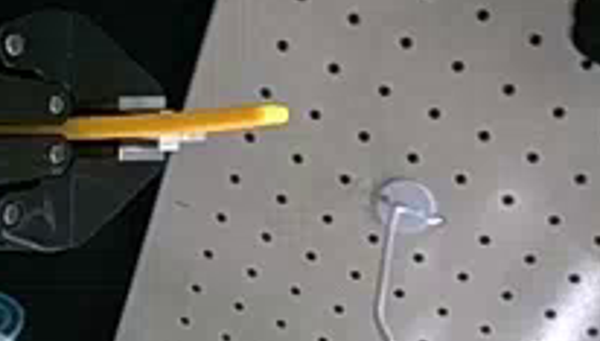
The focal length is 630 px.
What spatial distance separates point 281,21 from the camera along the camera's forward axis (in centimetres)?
32.7

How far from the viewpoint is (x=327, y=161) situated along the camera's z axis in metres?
0.356

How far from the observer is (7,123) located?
0.122 metres

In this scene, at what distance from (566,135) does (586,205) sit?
0.044 metres

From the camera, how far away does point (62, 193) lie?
0.452ft

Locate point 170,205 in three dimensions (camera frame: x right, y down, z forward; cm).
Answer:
(-7.4, 2.0, 39.9)

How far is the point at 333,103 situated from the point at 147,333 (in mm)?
215

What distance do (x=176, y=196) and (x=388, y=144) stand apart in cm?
13.4

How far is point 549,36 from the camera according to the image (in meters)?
0.292

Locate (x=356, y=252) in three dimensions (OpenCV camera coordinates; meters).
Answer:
(0.035, 0.048, 0.379)

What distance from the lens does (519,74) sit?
30.5cm

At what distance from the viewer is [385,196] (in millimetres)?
355

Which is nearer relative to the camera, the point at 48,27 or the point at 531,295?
the point at 48,27

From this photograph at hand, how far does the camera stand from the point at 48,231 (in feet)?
0.444

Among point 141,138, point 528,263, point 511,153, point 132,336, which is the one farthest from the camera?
point 132,336

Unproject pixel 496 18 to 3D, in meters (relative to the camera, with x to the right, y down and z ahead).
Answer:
(0.097, -0.075, 0.296)

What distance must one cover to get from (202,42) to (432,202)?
0.158m

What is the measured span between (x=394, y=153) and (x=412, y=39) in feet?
0.212

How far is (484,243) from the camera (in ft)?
1.159

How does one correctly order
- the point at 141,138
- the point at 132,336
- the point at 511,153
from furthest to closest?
the point at 132,336, the point at 511,153, the point at 141,138

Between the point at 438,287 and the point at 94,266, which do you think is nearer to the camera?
the point at 438,287

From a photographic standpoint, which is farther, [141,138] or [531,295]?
[531,295]

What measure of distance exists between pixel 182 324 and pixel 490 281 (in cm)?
20.4
